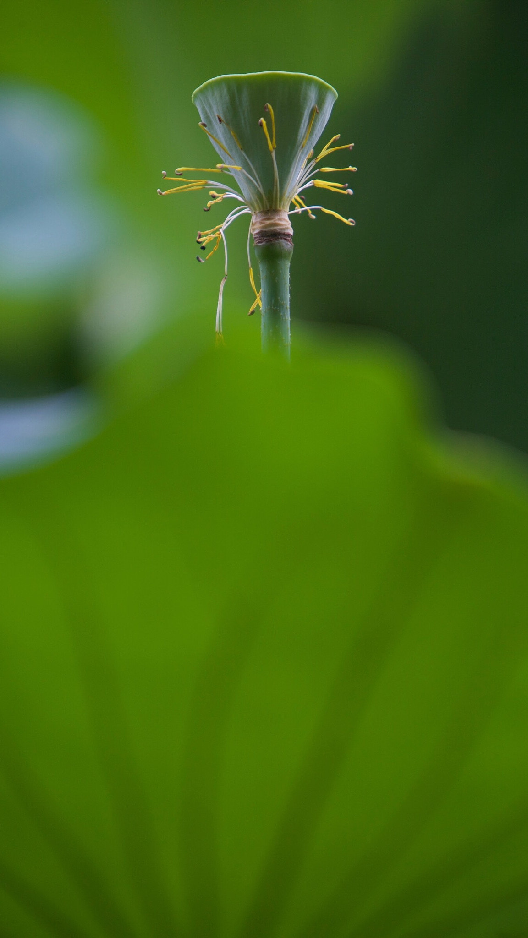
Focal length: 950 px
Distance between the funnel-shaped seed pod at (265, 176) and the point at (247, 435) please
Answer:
Approximately 6 inches.
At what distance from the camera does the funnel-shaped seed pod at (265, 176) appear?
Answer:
Approximately 9 inches.
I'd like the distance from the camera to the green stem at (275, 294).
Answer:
Approximately 8 inches.
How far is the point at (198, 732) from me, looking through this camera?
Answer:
Approximately 4 inches.
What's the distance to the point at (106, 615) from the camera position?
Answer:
Approximately 4 inches.
